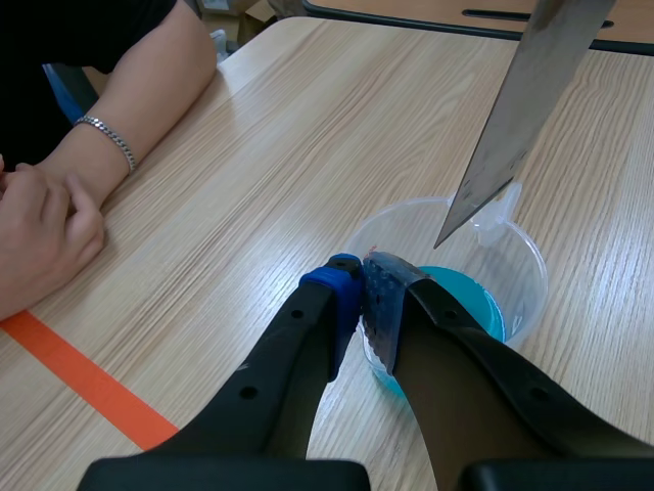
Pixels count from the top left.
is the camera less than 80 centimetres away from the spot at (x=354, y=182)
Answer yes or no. Yes.
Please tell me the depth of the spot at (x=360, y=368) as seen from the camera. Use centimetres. 25.0 centimetres or so.
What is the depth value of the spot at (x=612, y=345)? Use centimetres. Roughly 23.9 centimetres.
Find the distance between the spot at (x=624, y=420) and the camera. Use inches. It's about 8.4 inches away.
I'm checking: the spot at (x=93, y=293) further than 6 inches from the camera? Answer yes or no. Yes.
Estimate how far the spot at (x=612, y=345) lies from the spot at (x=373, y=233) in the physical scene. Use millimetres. Just about 162 millimetres.
